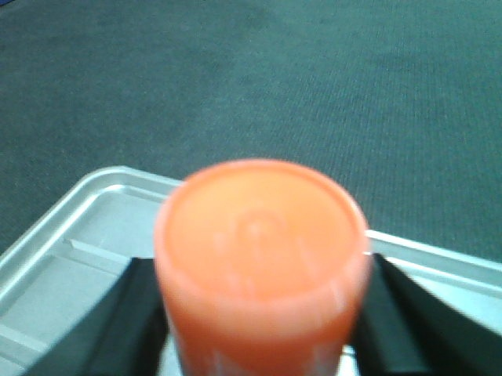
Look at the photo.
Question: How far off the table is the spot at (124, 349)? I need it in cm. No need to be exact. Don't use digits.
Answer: seven centimetres

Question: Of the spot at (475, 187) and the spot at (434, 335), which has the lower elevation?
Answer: the spot at (475, 187)

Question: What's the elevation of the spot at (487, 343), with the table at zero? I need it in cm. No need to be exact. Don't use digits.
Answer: eight centimetres

